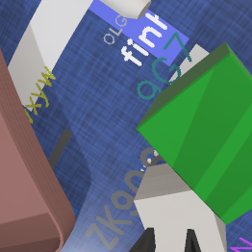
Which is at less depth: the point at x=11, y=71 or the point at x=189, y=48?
the point at x=189, y=48
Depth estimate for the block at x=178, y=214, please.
169 millimetres
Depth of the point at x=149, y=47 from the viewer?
185 millimetres
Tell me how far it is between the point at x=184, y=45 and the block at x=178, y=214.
92 millimetres
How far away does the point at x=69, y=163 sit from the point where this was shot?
223 millimetres
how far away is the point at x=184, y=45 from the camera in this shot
180 millimetres
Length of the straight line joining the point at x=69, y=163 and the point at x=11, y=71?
72 millimetres
